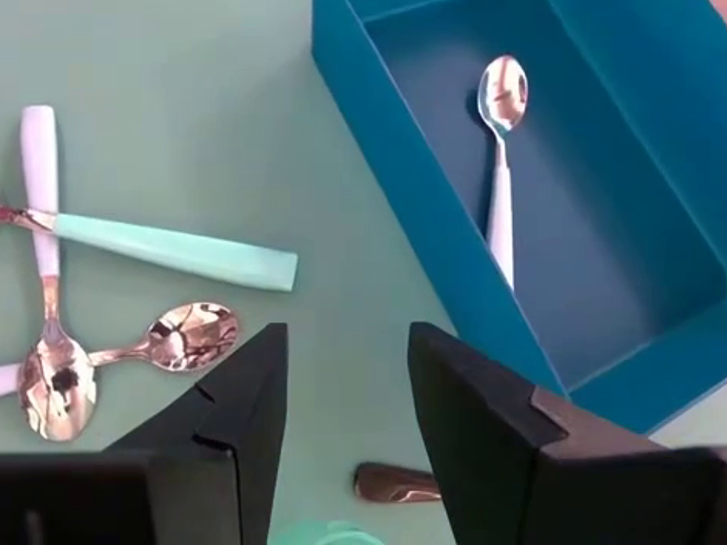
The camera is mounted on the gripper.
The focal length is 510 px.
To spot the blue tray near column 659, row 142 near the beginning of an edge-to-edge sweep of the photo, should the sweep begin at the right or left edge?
right
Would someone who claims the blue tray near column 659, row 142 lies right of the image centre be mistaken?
no
